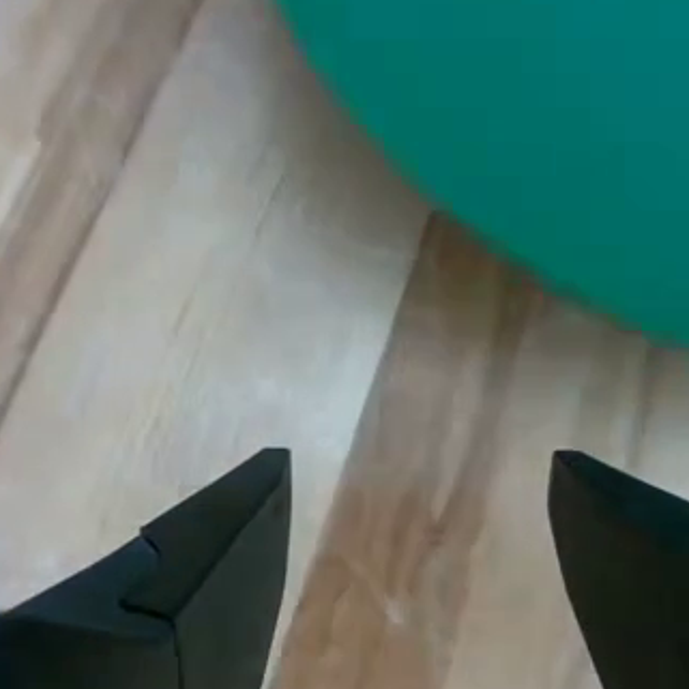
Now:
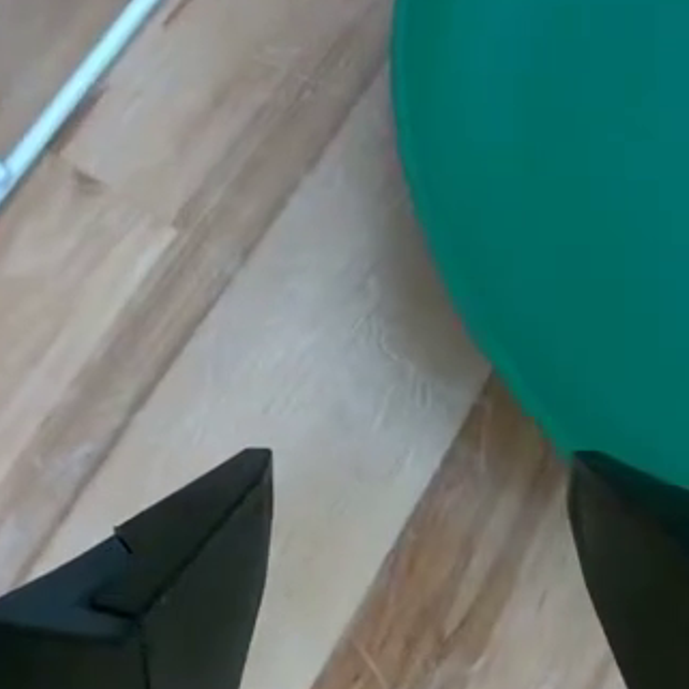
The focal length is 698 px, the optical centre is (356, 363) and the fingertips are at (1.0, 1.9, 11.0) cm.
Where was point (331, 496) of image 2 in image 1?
[271, 392]
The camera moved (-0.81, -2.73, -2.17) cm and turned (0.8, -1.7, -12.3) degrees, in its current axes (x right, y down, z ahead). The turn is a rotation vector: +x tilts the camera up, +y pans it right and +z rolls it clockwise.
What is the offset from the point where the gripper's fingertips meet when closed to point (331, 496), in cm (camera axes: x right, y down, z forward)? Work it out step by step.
Match in image 1: (271, 392)
Lens distortion: small
With the camera's turn undone = (271, 392) rotated by (-0.8, 1.7, 12.3) degrees = (287, 385)
Parallax in y = 385 - 496 = -111 px
Pixels from centre = 385 - 363 = 22 px
Depth = (focal length × move down - pixels from centre × move ahead) / parallax = (698 × (-2.73) - 22 × (-2.17)) / (-111) = (-1905.54 - (-47.74)) / (-111) = -1857.8 / (-111) = 16.7 cm
Right of the camera = (x - centre x) × depth / focal length = (331 - 356) × 16.7 / 698 = -0.6 cm
Down from the camera = (y - centre y) × depth / focal length = (496 - 363) × 16.7 / 698 = 3.2 cm
Offset = (right, down, depth) - fingertips = (-0.6, 3.2, 16.7) - (1.0, 1.9, 11.0) = (-1.6, 1.3, 5.7) cm
If I closed now, would that point be between the fingertips? no
